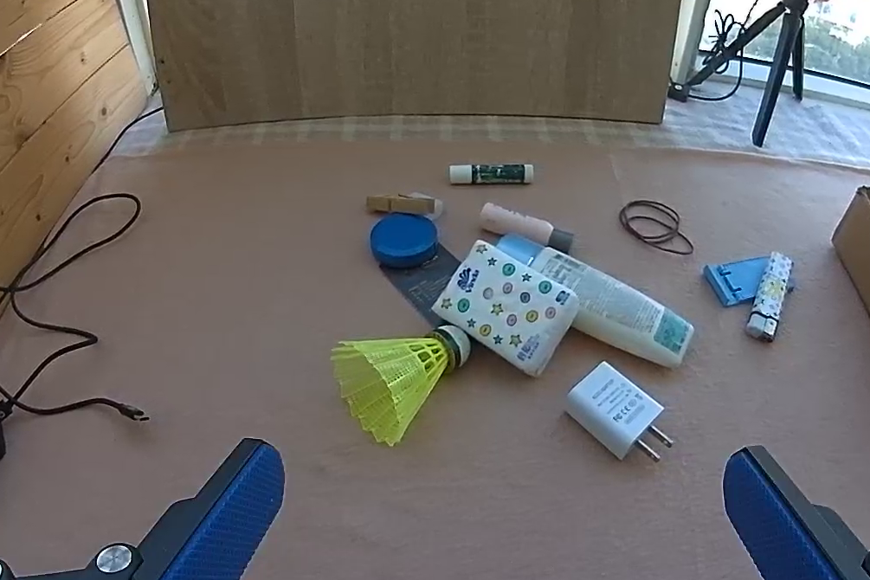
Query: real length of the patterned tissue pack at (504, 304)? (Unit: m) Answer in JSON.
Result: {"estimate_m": 0.076}
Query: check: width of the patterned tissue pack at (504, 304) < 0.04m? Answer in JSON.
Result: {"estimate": false}
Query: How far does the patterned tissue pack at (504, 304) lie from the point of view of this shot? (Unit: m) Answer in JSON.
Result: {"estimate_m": 0.315}
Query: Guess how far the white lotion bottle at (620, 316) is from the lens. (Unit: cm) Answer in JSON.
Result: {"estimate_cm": 32.9}
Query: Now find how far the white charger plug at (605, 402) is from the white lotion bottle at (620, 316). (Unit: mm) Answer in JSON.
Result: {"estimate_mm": 63}
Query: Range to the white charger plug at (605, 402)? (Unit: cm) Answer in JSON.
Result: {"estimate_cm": 28.9}
